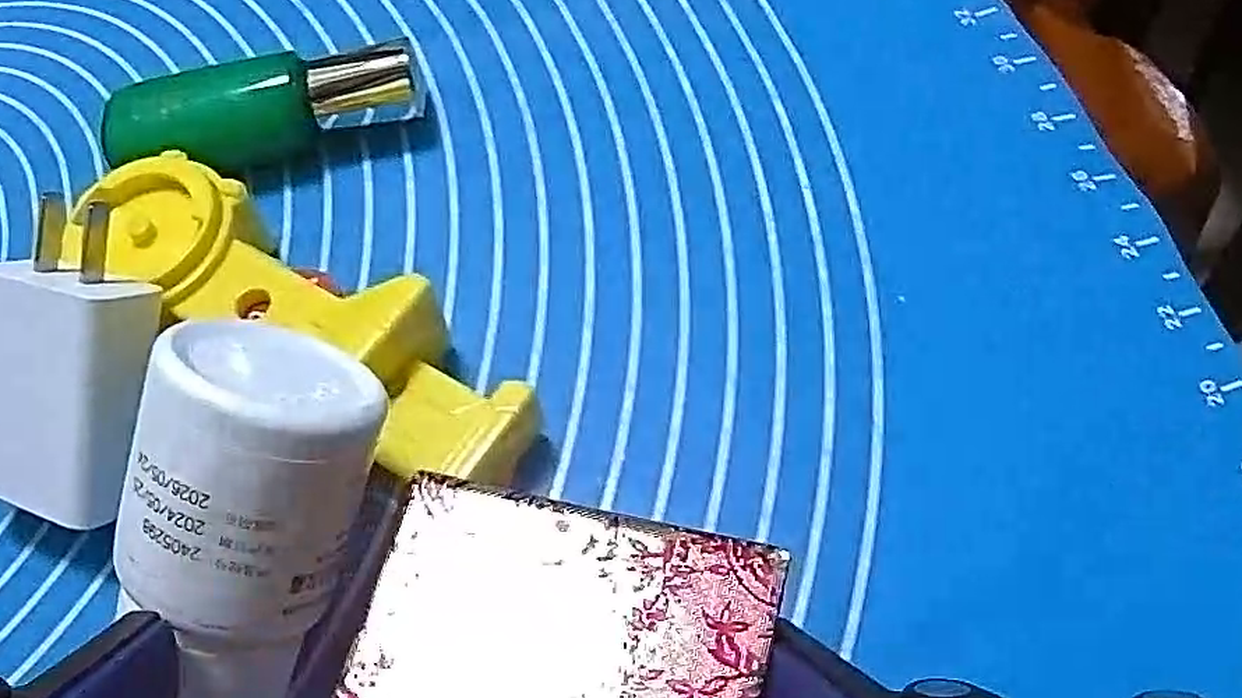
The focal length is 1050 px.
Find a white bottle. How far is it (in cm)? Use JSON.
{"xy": [260, 426], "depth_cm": 13.6}
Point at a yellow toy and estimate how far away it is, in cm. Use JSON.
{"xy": [183, 225], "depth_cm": 21.8}
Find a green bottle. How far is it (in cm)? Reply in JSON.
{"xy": [260, 110], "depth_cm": 23.3}
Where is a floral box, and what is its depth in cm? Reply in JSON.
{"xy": [547, 697], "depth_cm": 14.1}
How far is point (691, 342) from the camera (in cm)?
20.8
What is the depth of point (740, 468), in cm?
19.3
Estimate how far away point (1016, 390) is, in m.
0.19
